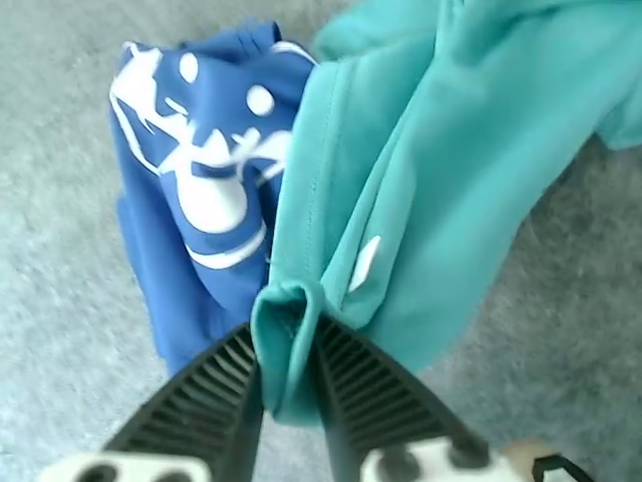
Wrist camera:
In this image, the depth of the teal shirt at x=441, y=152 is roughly 15.8 cm.
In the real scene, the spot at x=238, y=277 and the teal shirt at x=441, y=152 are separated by 9.9 cm, point to point.
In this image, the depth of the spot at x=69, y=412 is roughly 30.0 cm.
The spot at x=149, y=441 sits 8.2 cm from the camera.
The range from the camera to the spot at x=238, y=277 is 19.8 cm.
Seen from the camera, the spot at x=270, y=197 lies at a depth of 19.6 cm.
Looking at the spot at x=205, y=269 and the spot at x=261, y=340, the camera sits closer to the spot at x=261, y=340.
